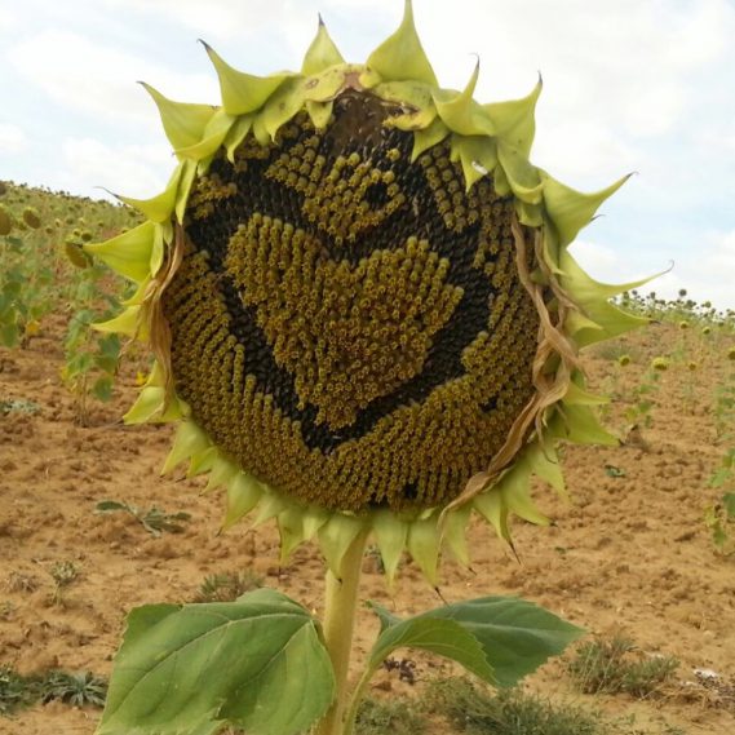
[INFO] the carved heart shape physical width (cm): 10
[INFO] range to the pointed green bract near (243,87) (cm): 61
